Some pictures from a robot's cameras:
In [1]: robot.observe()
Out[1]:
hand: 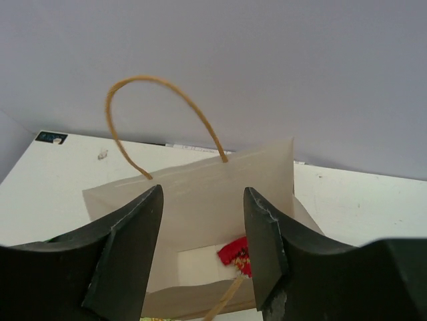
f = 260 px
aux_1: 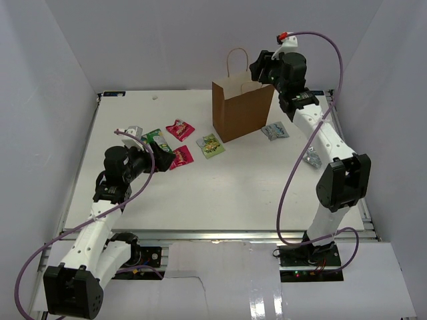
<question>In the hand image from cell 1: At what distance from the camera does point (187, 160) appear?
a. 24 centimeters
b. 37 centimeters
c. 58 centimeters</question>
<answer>c. 58 centimeters</answer>
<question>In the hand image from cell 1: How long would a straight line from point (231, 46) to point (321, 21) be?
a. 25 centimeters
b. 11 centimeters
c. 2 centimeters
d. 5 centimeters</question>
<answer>b. 11 centimeters</answer>
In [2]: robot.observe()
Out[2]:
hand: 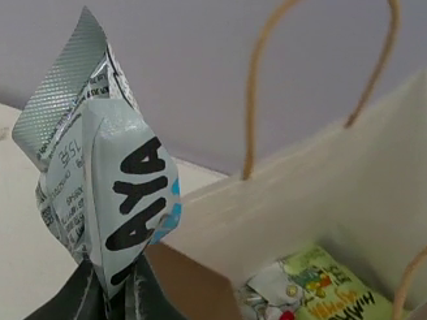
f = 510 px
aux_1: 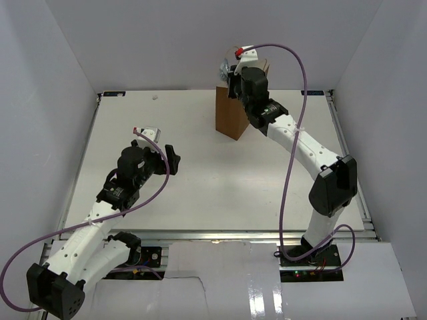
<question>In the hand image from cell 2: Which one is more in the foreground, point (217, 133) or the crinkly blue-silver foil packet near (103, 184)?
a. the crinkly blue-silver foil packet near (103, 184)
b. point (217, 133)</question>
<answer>a. the crinkly blue-silver foil packet near (103, 184)</answer>
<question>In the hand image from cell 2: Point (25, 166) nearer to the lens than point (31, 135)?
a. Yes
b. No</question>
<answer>b. No</answer>
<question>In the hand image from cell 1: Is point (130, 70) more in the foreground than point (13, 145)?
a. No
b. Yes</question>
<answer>b. Yes</answer>
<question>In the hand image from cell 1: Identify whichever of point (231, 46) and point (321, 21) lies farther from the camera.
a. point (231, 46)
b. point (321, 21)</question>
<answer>a. point (231, 46)</answer>
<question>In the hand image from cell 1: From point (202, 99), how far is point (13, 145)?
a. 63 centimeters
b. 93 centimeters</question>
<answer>a. 63 centimeters</answer>
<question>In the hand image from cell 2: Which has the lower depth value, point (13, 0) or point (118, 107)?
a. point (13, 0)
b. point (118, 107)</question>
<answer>b. point (118, 107)</answer>
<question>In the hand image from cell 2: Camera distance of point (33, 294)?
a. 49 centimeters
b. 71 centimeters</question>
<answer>a. 49 centimeters</answer>
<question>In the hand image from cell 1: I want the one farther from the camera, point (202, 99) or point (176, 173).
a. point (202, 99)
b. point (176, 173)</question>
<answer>a. point (202, 99)</answer>
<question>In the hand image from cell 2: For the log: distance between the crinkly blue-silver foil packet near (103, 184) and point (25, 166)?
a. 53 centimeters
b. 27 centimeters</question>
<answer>a. 53 centimeters</answer>
